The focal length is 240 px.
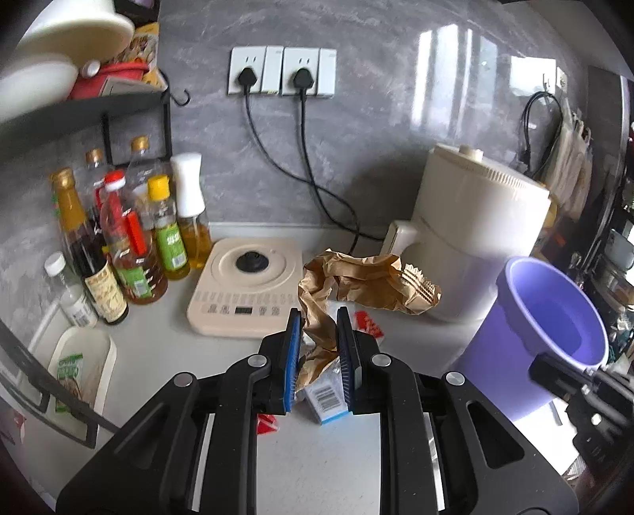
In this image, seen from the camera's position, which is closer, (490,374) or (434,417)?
(434,417)

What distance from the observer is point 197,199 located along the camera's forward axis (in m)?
0.366

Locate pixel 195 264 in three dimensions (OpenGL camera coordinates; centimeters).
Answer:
(-22.5, -2.0, -41.6)

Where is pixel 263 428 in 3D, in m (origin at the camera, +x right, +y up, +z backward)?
(-0.056, -0.187, -0.208)

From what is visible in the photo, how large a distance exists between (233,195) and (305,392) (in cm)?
35.9

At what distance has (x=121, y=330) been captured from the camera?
0.901 feet

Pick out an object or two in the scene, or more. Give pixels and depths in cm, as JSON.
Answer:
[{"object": "barcode", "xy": [327, 398], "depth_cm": 23.0}, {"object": "pale grey countertop", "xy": [167, 341], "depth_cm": 28.3}, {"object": "crumpled brown paper bag", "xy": [369, 283], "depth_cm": 12.6}]

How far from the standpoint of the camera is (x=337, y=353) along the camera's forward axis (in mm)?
114

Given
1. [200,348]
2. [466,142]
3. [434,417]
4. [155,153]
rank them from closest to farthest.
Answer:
[434,417]
[200,348]
[155,153]
[466,142]

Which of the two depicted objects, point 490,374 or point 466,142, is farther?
point 466,142

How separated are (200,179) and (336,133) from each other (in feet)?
0.860

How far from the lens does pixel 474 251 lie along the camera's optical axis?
27.4 cm

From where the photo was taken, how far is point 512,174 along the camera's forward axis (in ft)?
0.780

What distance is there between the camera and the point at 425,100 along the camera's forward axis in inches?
13.80

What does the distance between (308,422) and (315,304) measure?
0.633ft

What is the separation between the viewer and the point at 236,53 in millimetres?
279

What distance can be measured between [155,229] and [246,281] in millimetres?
176

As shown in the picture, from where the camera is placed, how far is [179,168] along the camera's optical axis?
316mm
